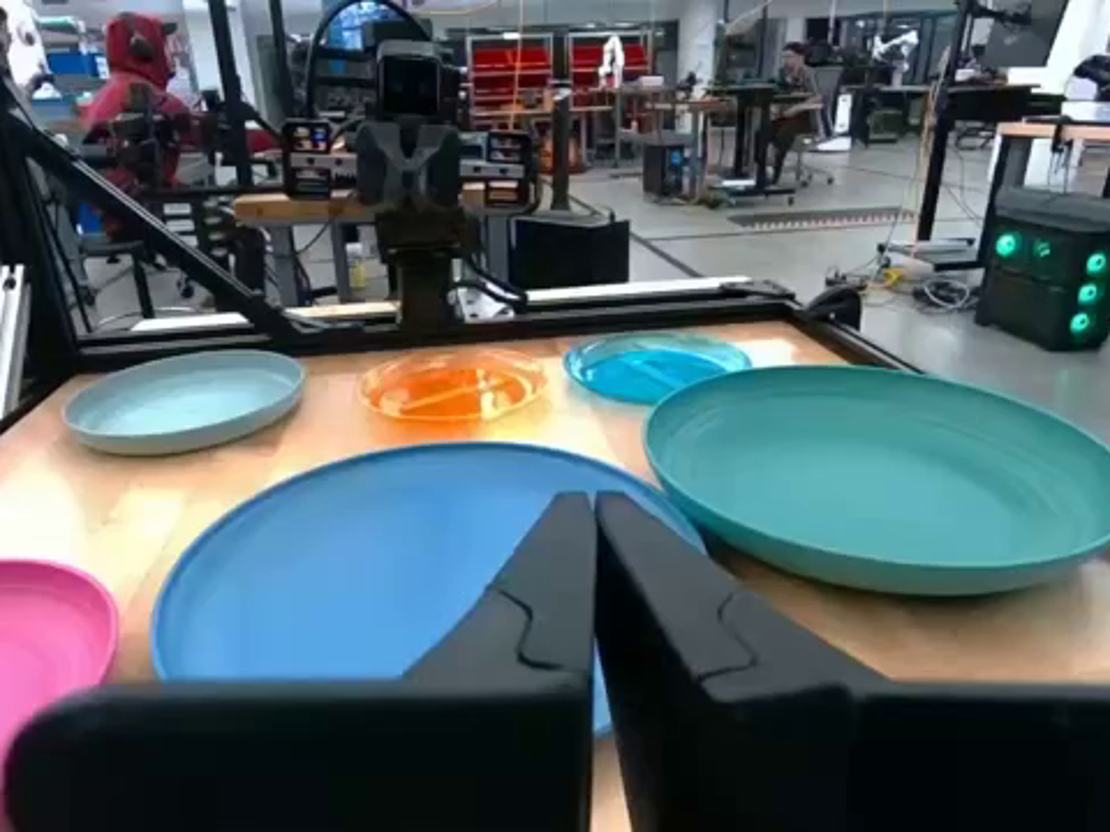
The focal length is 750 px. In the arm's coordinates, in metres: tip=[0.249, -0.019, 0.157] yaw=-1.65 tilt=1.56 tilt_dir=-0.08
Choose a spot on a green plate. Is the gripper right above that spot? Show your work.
Green plate: pixel (891, 481)
Where the gripper would land: below the image
Gap right in the image ≈ 0.206 m
Gap up in the image ≈ 0.298 m
Image right, in the arm's axes = (cos(yaw), sin(yaw)) = (cos(-1.65), sin(-1.65)) = (-0.079, -0.997)
Image up, in the arm's axes = (-sin(yaw), cos(yaw)) = (0.997, -0.079)
Move = gap right × image right + gap up × image up = 0.206 × (-0.079, -0.997) + 0.298 × (0.997, -0.079) = (0.281, -0.229) m
Target = tip + move = (0.249, -0.019) + (0.281, -0.229) = (0.530, -0.248) m
Distance to move = √(0.281² + (-0.229)²) = 0.362 m
Lined up (within 0.02 m)? 0.362 ≥ 0.02, so no
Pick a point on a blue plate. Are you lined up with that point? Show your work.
Blue plate: pixel (331, 578)
Where the gripper would land: below the image
Gap right in the image ≈ -0.106 m
Gap up in the image ≈ 0.218 m
Image right, in the arm's axes = (cos(yaw), sin(yaw)) = (cos(-1.65), sin(-1.65)) = (-0.079, -0.997)
Image up, in the arm's axes = (-sin(yaw), cos(yaw)) = (0.997, -0.079)
Move = gap right × image right + gap up × image up = -0.106 × (-0.079, -0.997) + 0.218 × (0.997, -0.079) = (0.226, 0.088) m
Target = tip + move = (0.249, -0.019) + (0.226, 0.088) = (0.475, 0.069) m
Distance to move = √(0.226² + 0.088²) = 0.243 m
Lined up (within 0.02 m)? 0.243 ≥ 0.02, so no
